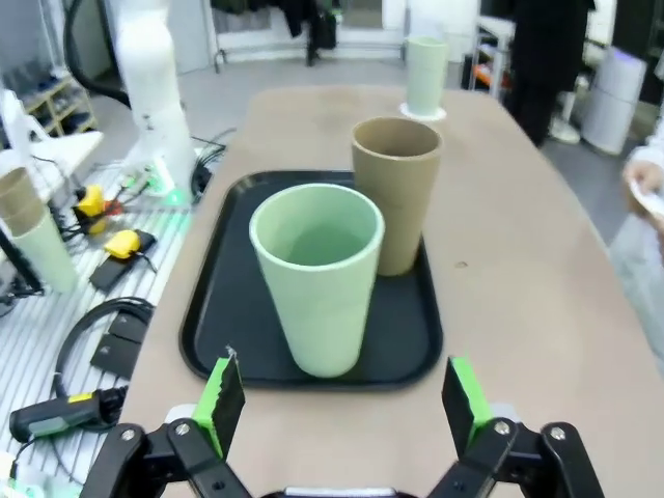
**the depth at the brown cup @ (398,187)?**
Approximately 32.4 centimetres.

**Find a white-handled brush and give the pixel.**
Not found.

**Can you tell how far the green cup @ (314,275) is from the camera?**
Approximately 21.8 centimetres.

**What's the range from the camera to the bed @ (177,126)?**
Bed not found.

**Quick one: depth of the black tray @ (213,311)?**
Approximately 39.3 centimetres.

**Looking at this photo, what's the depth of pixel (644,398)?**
Approximately 29.3 centimetres.

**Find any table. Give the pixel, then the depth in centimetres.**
(519,279), 42.0 centimetres

